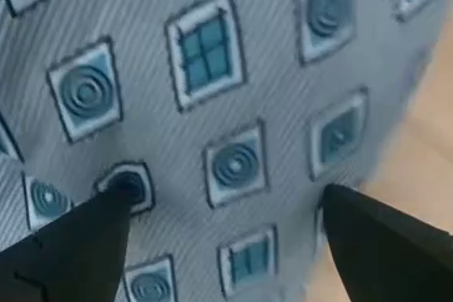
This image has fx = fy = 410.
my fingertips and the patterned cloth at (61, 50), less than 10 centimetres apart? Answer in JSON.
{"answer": true}

